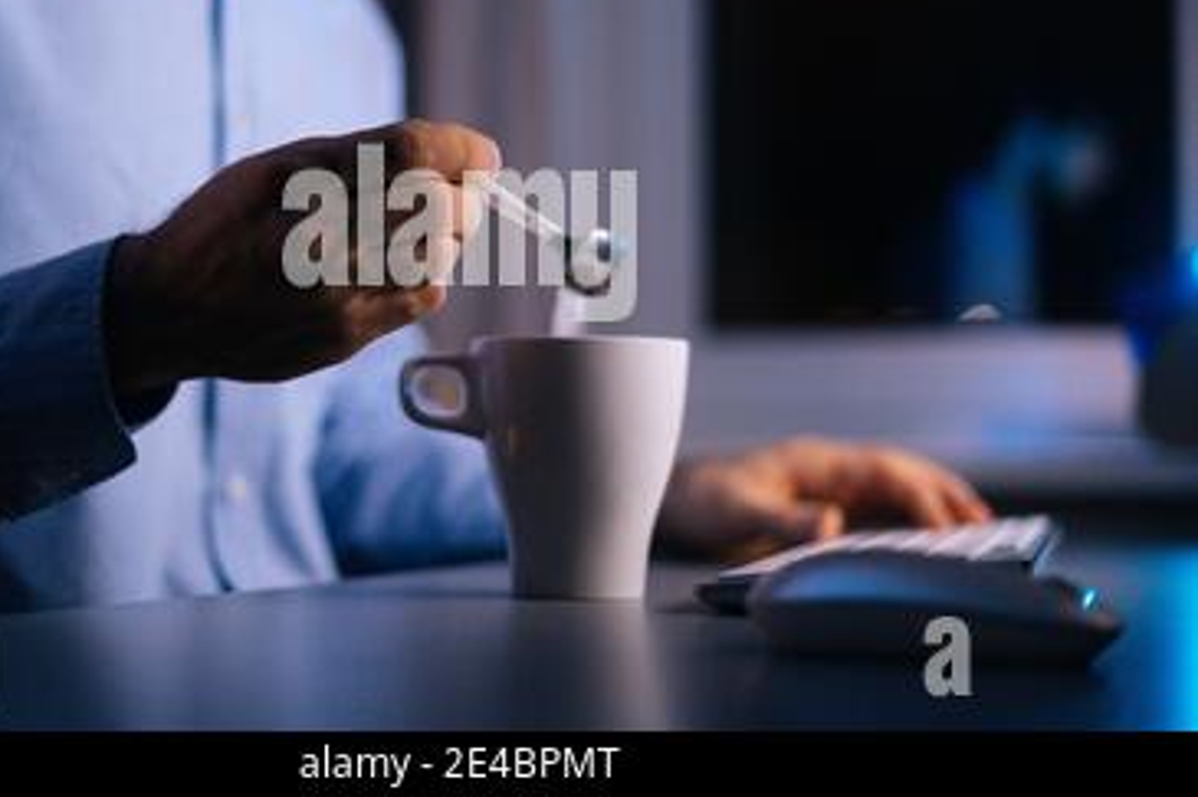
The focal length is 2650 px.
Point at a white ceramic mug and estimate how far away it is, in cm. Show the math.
Position in the image: (569, 450)
Endpoints: (516, 339), (635, 598)
Span in the image = √((635 - 516)² + (598 - 339)²) = 285 px
True span ≈ 10.6 cm
Depth = focal length · true span / span in the image = 2650 · 10.6 / 285 = 98.6 cm
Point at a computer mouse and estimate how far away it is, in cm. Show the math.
Position in the image: (920, 598)
Endpoints: (749, 598), (1120, 621)
Span in the image = √((1120 - 749)² + (621 - 598)²) = 372 px
True span ≈ 11.6 cm
Depth = focal length · true span / span in the image = 2650 · 11.6 / 372 = 82.6 cm
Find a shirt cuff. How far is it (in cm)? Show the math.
Position in the image: (44, 382)
Endpoints: (44, 264), (44, 506)
Span in the image = 506 - 264 = 242 px
True span ≈ 8.7 cm
Depth = focal length · true span / span in the image = 2650 · 8.7 / 242 = 95.3 cm
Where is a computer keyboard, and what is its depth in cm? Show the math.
Position in the image: (900, 542)
Endpoints: (697, 588), (1058, 529)
Span in the image = √((1058 - 697)² + (588 - 529)²) = 366 px
True span ≈ 14.2 cm
Depth = focal length · true span / span in the image = 2650 · 14.2 / 366 = 102.8 cm
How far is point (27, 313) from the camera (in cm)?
93.2
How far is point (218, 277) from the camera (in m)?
0.882
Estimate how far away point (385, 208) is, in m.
0.859
